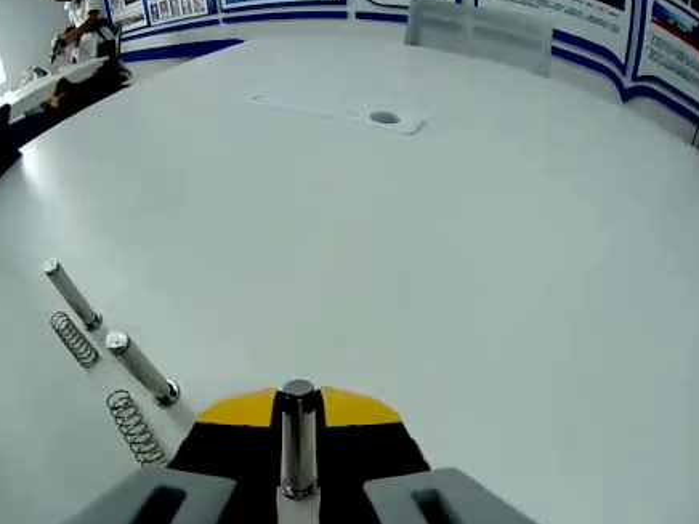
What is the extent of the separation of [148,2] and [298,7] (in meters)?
1.953

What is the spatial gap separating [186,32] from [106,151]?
3.079 meters

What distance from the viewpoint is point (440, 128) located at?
39.1 cm

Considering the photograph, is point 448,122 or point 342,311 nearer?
point 342,311

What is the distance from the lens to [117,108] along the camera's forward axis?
0.517m

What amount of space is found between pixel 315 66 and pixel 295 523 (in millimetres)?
725

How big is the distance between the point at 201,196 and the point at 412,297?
208mm

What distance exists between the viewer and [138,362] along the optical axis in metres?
0.125

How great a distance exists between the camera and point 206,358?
0.177m

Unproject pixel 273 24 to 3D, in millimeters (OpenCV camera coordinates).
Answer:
(-518, -1779, 2045)

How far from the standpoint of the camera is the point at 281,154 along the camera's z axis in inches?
13.32

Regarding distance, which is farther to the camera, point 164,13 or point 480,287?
point 164,13

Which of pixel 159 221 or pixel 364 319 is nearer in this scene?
pixel 364 319

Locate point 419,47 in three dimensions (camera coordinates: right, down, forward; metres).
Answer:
(0.221, -0.600, 0.813)

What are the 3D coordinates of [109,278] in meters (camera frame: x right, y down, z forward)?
(-0.182, 0.016, 0.213)

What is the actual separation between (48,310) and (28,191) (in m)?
0.287

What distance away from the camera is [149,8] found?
230.4 centimetres

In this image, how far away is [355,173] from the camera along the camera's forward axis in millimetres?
311

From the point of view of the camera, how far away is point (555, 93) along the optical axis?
58.2 cm

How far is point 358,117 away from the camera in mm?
409

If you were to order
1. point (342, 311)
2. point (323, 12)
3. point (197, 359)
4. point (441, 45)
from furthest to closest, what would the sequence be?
point (323, 12), point (441, 45), point (342, 311), point (197, 359)

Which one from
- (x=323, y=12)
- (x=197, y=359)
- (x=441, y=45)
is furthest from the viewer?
(x=323, y=12)

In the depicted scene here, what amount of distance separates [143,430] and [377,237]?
20.0 cm
